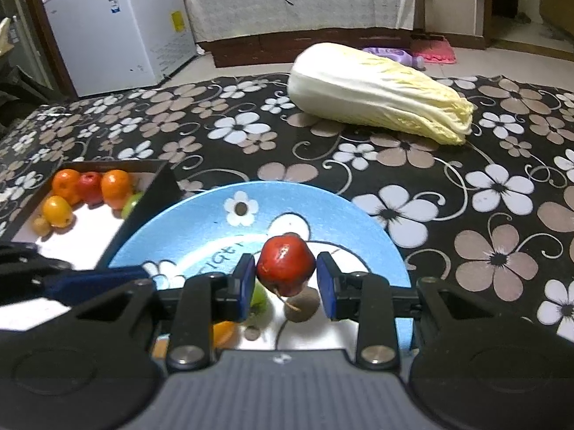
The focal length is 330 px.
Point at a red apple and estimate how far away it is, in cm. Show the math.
Location: (287, 260)
Edges: (268, 290), (301, 238)
Span in the image = √((301 - 268)² + (290 - 238)²) = 62 px
True span ≈ 2.7 cm
Distance from the camera = focal length · true span / span in the image = 330 · 2.7 / 62 = 14.4 cm
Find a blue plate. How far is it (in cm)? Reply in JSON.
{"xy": [203, 233], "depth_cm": 25.2}
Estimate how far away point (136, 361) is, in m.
0.048
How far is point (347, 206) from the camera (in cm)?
22.2
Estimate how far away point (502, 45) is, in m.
1.749
